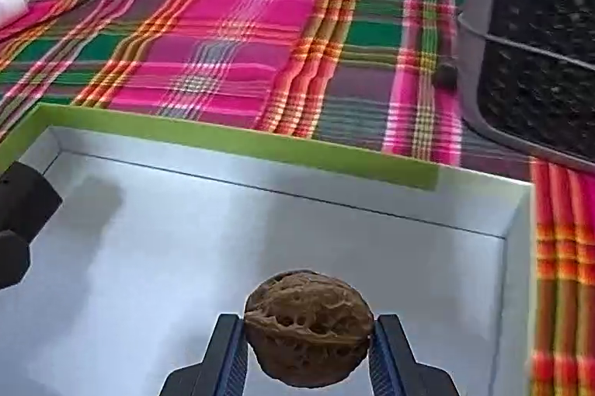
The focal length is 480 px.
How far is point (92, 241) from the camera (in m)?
0.203
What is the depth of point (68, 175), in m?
0.232
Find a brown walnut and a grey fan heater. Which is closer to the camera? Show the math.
Brown walnut: at (308, 338), depth ~ 10.5 cm
Grey fan heater: at (590, 22), depth ~ 15.5 cm
Compare the depths: 10.5 < 15.5
Answer: brown walnut
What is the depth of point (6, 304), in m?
0.183
